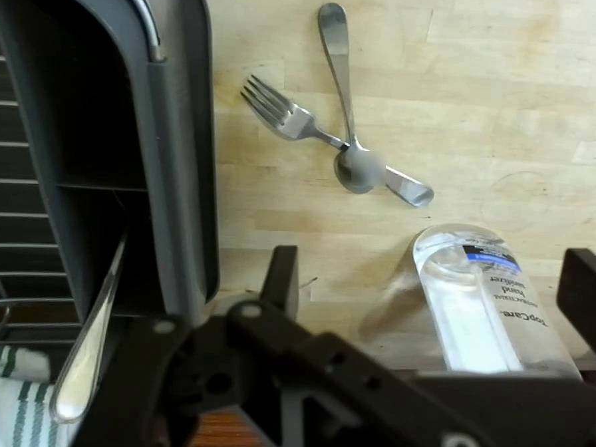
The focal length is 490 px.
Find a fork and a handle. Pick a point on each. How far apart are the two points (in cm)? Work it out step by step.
Fork: pixel (288, 119), depth ~ 37.9 cm
Handle: pixel (332, 14), depth ~ 34.8 cm
Difference in the image plane ~ 7.7 cm
Depth difference = 37.9 - 34.8 = 3.1 cm
Distance = sqrt(difference in the image plane**2 + depth difference**2) = sqrt(7.7**2 + 3.1**2) = 8.3 cm
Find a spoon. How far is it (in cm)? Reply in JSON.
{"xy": [359, 167], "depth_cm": 42.5}
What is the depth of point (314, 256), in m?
0.484
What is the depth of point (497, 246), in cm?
45.1
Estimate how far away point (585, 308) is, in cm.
14.4
